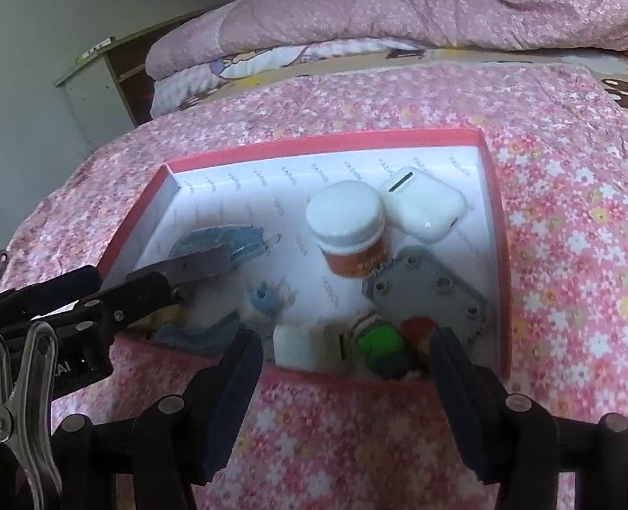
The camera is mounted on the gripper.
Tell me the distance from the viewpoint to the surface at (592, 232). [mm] roughly 160 millimetres
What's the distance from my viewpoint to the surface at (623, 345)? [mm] roughly 126 millimetres
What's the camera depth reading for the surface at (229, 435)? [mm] roughly 83 millimetres
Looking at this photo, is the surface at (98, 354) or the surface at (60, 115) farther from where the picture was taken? the surface at (60, 115)
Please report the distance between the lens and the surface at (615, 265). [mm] roughly 143 millimetres
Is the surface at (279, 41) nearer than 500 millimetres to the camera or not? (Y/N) N
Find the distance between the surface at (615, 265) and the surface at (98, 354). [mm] roughly 245 millimetres
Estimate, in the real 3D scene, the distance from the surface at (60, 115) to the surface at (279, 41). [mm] roughly 1284 millimetres
